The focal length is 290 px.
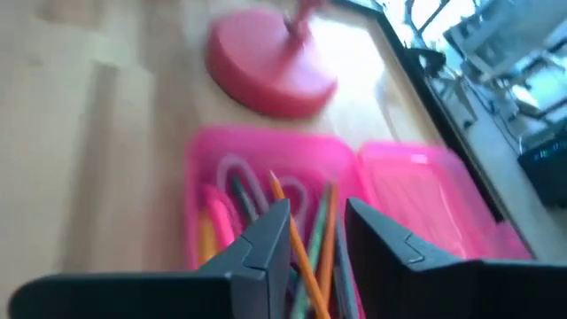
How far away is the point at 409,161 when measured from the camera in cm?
32.2

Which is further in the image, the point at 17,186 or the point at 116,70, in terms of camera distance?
the point at 116,70

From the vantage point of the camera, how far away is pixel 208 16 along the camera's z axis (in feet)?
1.040

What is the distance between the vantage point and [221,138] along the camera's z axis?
0.225m

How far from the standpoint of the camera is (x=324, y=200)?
0.770 ft

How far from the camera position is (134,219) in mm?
179

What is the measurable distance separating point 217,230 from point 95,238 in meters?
0.069

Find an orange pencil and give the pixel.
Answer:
(292, 234)

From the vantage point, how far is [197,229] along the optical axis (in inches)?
7.33

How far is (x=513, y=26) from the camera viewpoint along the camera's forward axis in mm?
1729

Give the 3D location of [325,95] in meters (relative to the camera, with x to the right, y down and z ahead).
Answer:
(0.037, -0.067, 0.297)

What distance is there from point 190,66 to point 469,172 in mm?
352

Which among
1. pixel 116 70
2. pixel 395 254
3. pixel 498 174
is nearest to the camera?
pixel 395 254

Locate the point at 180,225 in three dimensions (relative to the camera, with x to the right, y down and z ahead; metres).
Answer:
(-0.071, 0.043, 0.188)

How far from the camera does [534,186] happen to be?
236.8cm

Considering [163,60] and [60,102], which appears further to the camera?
[163,60]

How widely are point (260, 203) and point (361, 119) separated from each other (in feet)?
0.590

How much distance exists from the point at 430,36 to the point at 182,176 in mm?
3334
